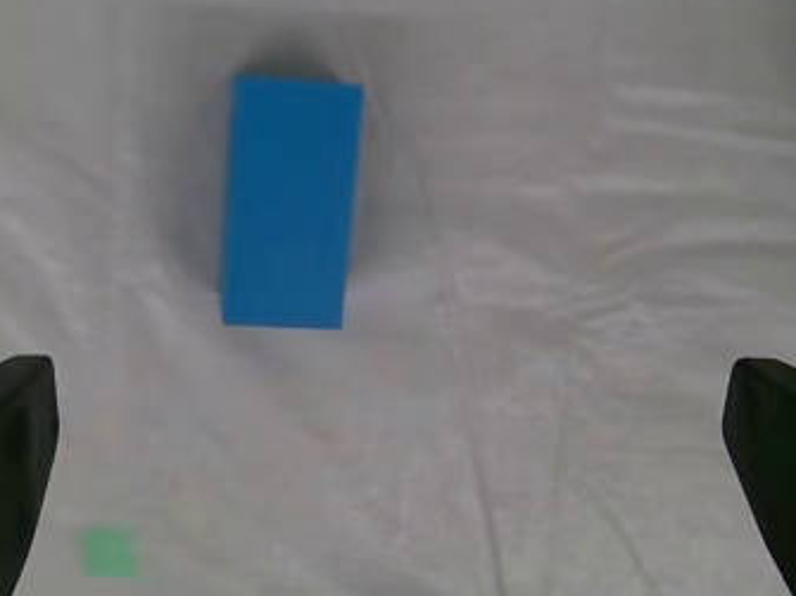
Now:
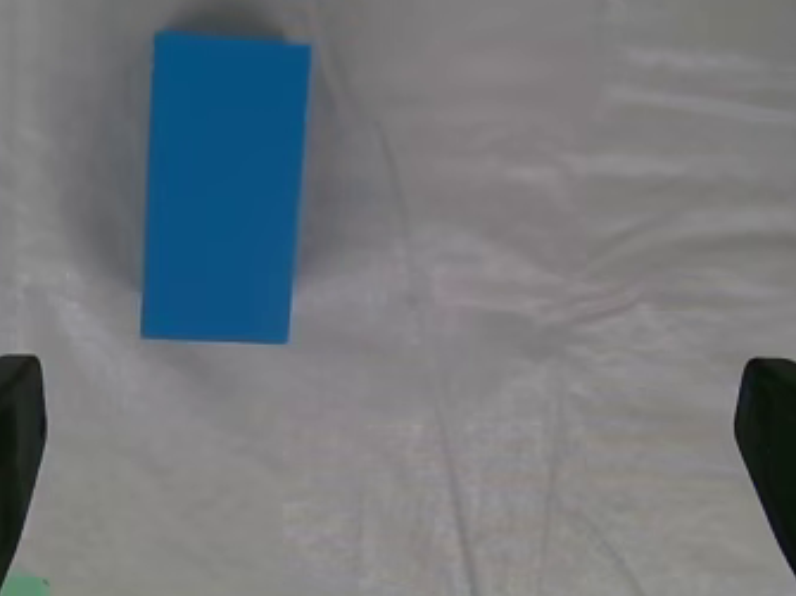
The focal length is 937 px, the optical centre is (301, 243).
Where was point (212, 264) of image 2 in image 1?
[280, 263]
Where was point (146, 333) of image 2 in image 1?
[226, 321]
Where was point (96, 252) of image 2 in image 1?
[179, 255]
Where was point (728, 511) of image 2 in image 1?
[713, 481]
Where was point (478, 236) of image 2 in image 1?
[498, 242]
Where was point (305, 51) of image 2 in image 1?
[357, 91]
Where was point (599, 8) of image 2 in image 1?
[599, 52]
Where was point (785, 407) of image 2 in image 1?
on the gripper
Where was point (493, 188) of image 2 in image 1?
[510, 203]
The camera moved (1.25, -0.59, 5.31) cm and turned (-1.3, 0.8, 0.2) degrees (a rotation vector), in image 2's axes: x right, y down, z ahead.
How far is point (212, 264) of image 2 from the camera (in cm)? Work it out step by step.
In image 1: (280, 263)
Lens distortion: small
Corrected for the turn = (280, 263) rotated by (1.3, -0.8, -0.2) degrees = (267, 242)
Parallax in x = 267 - 212 = 55 px
Pixels from centre = 267 - 301 = -34 px
Depth = (focal length · move right - pixels from centre · move ahead) / parallax = (937 · 1.25 - (-34) · 5.31) / 55 = (1171.25 - (-180.54)) / 55 = 1351.79 / 55 = 24.6 cm
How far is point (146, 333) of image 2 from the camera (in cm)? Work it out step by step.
In image 1: (226, 321)
Lens distortion: small
Corrected for the turn = (226, 321) rotated by (1.3, -0.8, -0.2) degrees = (213, 300)
Parallax in x = 213 - 146 = 67 px
Pixels from centre = 213 - 301 = -88 px
Depth = (focal length · move right - pixels from centre · move ahead) / parallax = (937 · 1.25 - (-88) · 5.31) / 67 = (1171.25 - (-467.28)) / 67 = 1638.53 / 67 = 24.5 cm
